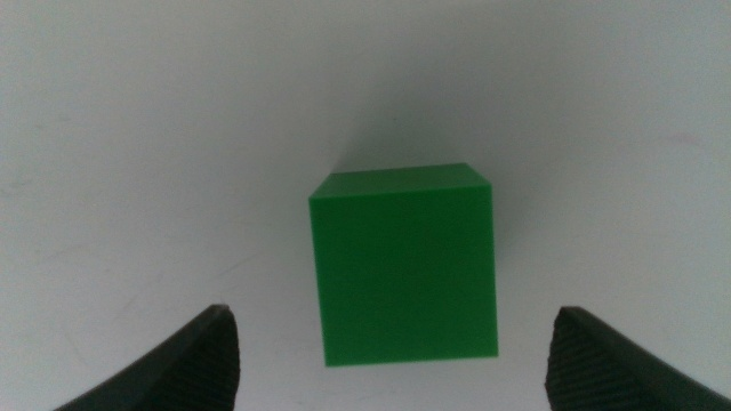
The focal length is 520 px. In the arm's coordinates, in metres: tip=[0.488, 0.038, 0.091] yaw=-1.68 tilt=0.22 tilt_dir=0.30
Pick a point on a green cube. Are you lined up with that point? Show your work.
Green cube: pixel (402, 218)
Going straight down, the gripper lands at: (398, 305)
Error right in the image ~ 0.001 m
Error up in the image ~ 0.024 m
Image right, in the arm's axes = (cos(yaw), sin(yaw)) = (cos(-1.68), sin(-1.68)) = (-0.109, -0.994)
Image up, in the arm's axes = (-sin(yaw), cos(yaw)) = (0.994, -0.109)
Move = error right * image right + error up * image up = 0.001 * (-0.109, -0.994) + 0.024 * (0.994, -0.109) = (0.024, -0.004) m
Goal = tip + move = (0.488, 0.038) + (0.024, -0.004) = (0.512, 0.034) m
Length of the move = sqrt(0.024**2 + (-0.004)**2) = 0.024 m
Lined up (within 0.02 m)? 0.024 >= 0.02, so no
